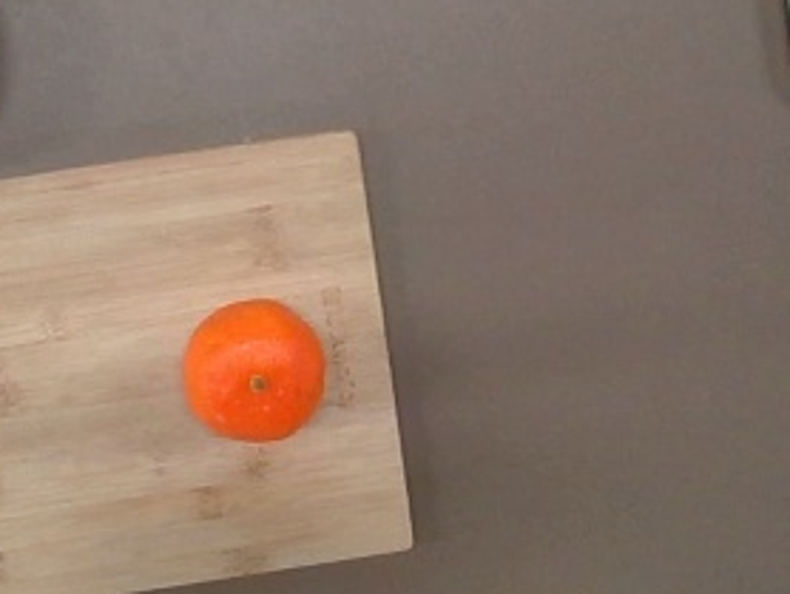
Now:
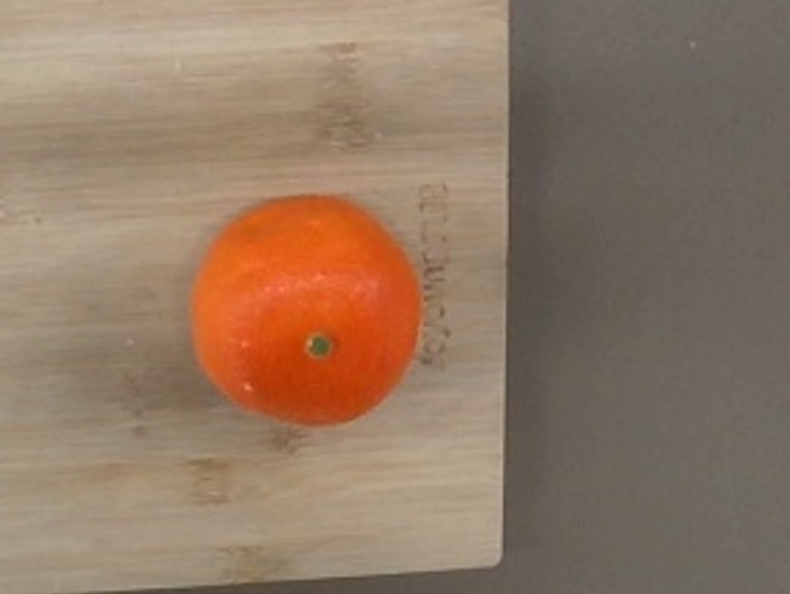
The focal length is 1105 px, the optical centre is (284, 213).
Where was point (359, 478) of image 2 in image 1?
[309, 492]
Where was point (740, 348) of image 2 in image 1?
[556, 380]
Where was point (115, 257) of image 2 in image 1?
[134, 354]
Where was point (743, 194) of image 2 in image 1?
[537, 277]
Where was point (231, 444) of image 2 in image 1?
[221, 475]
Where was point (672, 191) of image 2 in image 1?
[490, 279]
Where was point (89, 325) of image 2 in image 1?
[121, 401]
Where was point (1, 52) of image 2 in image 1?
[56, 232]
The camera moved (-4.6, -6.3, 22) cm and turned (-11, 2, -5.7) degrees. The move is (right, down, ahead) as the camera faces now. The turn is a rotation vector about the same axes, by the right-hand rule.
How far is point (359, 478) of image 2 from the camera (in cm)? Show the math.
Same point in image 1: (309, 492)
Lens distortion: small
Without the rotation = (309, 492) rotated by (11, -2, 5.7) degrees = (254, 274)
Shift in y = 274 - 478 = -204 px
Pixels from centre = 274 - 213 = 61 px
Depth = (focal length * move down - pixels from centre * move ahead) / shift = (1105 * (-6.3) - 61 * 22) / (-204) = (-6961.5 - 1342) / (-204) = -8303.5 / (-204) = 40.7 cm
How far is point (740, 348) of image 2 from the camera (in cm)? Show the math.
Same point in image 1: (556, 380)
Lens distortion: small
Without the rotation = (556, 380) rotated by (11, -2, 5.7) degrees = (505, 190)
Shift in x = 505 - 740 = -235 px
Pixels from centre = 505 - 284 = 221 px
Depth = (focal length * move right - pixels from centre * move ahead) / shift = (1105 * (-4.6) - 221 * 22) / (-235) = (-5083 - 4862) / (-235) = -9945 / (-235) = 42.3 cm
